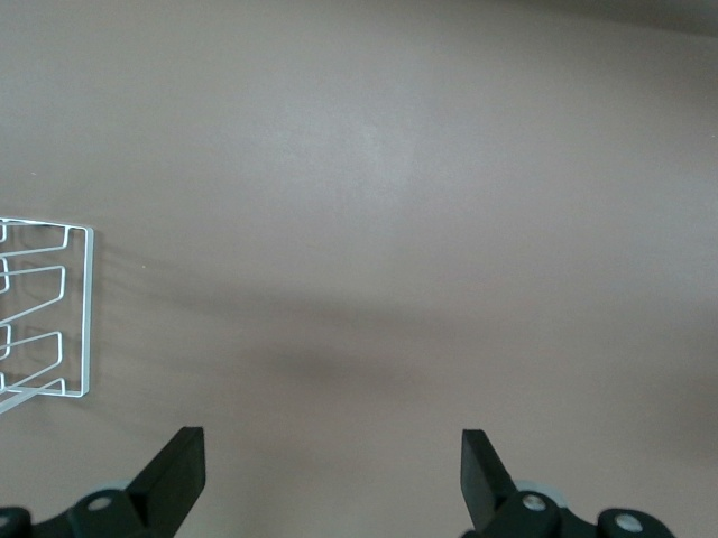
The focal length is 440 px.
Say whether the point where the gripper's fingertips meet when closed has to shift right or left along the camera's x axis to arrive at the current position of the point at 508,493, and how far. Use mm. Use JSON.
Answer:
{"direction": "right", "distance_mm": 49}

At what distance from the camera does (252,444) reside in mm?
599

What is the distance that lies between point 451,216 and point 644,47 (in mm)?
311

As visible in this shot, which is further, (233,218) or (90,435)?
(90,435)

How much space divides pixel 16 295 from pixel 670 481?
93.2 centimetres

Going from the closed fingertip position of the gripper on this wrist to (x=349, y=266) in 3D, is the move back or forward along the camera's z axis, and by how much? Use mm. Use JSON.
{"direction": "forward", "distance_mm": 401}

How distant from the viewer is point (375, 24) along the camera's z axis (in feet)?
1.71

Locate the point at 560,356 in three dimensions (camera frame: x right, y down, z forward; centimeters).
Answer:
(26.8, 11.3, 58.6)

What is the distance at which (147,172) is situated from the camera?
54.4cm

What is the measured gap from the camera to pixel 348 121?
538 millimetres

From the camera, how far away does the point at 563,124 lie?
0.54 meters

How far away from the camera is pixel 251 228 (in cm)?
55.6

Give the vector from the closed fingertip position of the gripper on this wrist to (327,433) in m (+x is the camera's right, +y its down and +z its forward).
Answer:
(-0.039, 0.158, 0.434)

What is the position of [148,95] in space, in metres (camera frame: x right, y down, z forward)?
(-0.263, -0.220, 0.531)

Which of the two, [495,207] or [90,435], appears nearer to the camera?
[495,207]

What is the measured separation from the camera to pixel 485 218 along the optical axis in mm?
558

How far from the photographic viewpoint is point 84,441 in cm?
59.6

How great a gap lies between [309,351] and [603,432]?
0.42m

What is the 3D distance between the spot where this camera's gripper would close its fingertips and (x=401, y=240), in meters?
0.41

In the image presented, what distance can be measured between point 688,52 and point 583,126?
0.491ft

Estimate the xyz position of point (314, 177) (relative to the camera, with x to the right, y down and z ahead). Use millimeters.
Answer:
(-60, -121, 548)

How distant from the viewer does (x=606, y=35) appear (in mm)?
527

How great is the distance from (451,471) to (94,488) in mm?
502

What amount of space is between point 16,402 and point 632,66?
0.91 meters
